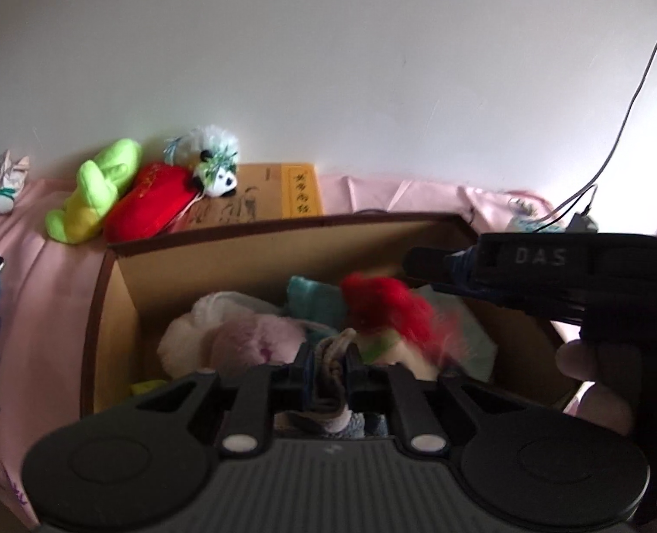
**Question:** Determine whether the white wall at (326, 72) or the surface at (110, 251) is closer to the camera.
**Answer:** the surface at (110, 251)

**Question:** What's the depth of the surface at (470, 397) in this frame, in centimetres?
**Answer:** about 8.3 cm

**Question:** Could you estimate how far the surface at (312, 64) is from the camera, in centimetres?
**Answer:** about 40.0 cm

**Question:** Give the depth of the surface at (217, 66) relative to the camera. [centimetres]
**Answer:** about 37.7 cm

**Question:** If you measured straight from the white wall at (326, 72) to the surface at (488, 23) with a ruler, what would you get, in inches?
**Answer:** about 11.3 in

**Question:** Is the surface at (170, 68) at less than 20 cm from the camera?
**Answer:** no

